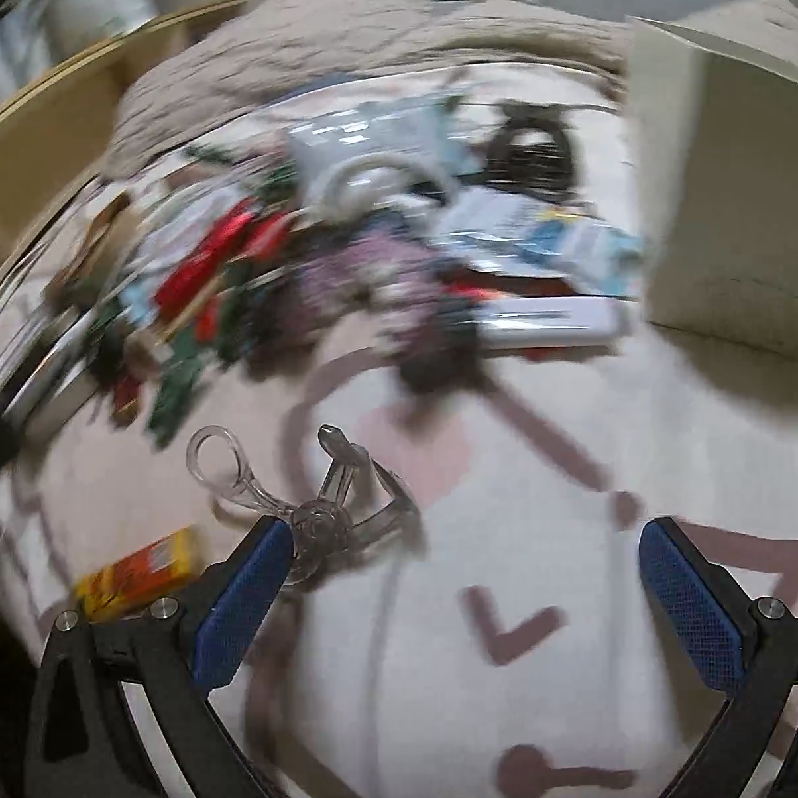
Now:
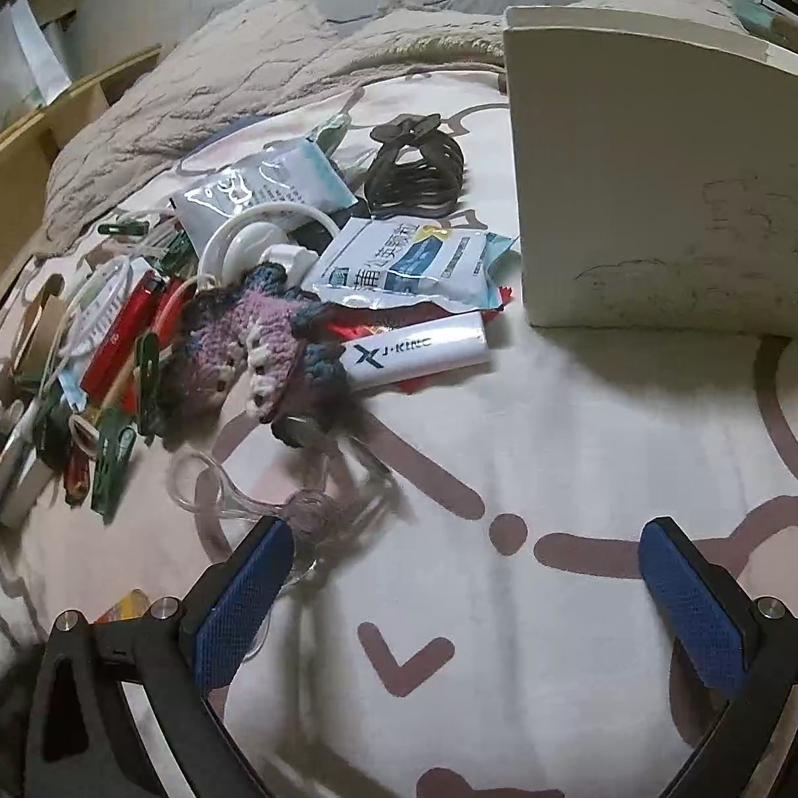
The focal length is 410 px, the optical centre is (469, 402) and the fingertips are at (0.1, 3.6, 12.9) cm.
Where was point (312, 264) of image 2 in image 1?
[435, 221]
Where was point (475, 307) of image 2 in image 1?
[601, 292]
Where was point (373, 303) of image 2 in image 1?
[500, 269]
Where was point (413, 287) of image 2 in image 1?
[542, 262]
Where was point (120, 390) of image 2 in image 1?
[197, 312]
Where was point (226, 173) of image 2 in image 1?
[340, 116]
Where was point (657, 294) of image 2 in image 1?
[766, 315]
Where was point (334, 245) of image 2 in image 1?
[456, 207]
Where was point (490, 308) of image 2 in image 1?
[616, 296]
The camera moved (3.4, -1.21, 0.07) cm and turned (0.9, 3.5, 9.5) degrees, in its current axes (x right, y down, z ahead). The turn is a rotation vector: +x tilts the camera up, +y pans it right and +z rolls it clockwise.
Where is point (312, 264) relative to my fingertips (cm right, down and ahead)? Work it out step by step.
In image 1: (435, 221)
Lens distortion: too large to triangulate
Depth by eye ≈ 17.7 cm
Right of the camera ≈ -7.5 cm
Down from the camera ≈ -6.6 cm
From the fingertips = (right, down, depth) - fingertips = (-7.5, -6.6, 17.7) - (0.1, 3.6, 12.9) = (-7.6, -10.2, 4.8) cm
Between the fingers? no
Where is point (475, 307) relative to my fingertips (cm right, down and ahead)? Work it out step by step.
In image 1: (601, 292)
Lens distortion: too large to triangulate
Depth by eye ≈ 15.4 cm
Right of the camera = (x - centre x) · depth / focal length = (475 - 469) · 15.4 / 410 = 0.2 cm
Down from the camera = (y - centre y) · depth / focal length = (307 - 402) · 15.4 / 410 = -3.6 cm
From the fingertips = (right, down, depth) - fingertips = (0.2, -3.6, 15.4) - (0.1, 3.6, 12.9) = (0.1, -7.2, 2.5) cm
Between the fingers? no
